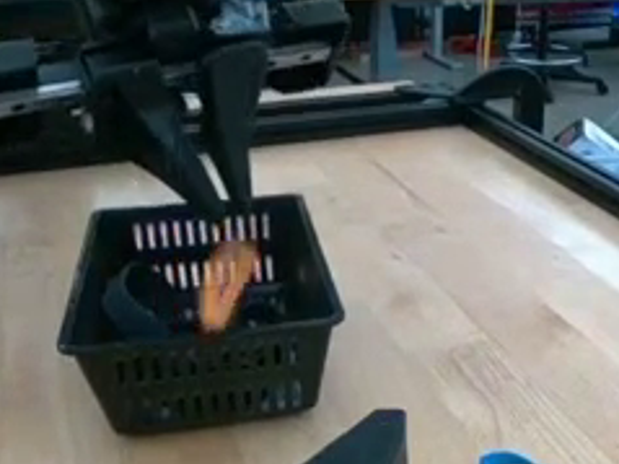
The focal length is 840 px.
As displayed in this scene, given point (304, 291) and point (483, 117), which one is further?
point (483, 117)

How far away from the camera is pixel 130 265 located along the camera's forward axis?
444 mm

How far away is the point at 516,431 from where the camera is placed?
1.167 ft

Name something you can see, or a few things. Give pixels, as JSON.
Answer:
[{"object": "bin", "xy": [200, 333]}]

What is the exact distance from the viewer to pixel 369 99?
2.675 feet

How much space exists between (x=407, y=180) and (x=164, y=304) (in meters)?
0.27

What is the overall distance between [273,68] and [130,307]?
0.14 metres

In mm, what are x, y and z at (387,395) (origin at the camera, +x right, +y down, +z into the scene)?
(37, 76, 388)

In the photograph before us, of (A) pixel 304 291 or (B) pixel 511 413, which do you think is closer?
(B) pixel 511 413

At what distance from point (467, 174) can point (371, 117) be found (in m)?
0.14

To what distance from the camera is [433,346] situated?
1.409 ft

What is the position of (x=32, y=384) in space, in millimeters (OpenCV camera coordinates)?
(-129, 73, 417)

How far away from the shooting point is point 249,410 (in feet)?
1.21

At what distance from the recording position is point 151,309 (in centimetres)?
43.7

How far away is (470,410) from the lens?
37.3 centimetres

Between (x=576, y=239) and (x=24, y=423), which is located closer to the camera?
(x=24, y=423)

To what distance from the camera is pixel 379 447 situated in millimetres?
90

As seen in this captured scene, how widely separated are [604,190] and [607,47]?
14.585ft
